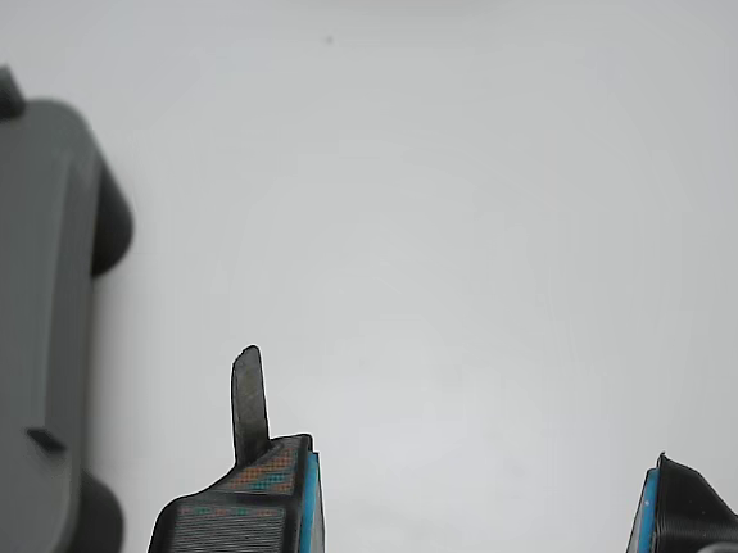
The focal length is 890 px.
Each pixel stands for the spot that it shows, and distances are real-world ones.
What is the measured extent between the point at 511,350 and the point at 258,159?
0.121 m

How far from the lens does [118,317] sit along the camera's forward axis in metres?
0.311

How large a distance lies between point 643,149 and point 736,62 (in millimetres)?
73

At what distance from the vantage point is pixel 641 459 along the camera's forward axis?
10.91 inches

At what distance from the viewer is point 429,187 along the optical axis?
0.328 metres

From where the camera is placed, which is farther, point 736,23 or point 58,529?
point 736,23

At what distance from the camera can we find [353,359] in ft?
0.983

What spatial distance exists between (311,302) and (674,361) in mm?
129

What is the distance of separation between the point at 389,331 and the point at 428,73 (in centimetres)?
11.3

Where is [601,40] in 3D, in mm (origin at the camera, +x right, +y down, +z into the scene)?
(99, -102, 357)

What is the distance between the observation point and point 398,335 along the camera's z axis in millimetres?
303

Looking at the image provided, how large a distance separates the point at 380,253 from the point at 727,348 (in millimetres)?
130

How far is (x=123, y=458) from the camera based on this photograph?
286mm

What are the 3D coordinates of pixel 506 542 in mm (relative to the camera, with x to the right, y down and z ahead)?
(43, 85, 269)

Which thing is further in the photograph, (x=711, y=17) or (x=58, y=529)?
(x=711, y=17)

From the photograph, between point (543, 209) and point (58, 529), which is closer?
point (58, 529)

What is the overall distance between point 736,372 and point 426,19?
194 millimetres

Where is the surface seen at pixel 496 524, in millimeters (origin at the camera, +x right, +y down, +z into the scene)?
(40, 79, 272)

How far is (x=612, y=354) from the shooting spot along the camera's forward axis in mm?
295

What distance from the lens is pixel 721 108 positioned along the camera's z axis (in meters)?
0.338

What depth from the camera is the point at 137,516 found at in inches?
10.91
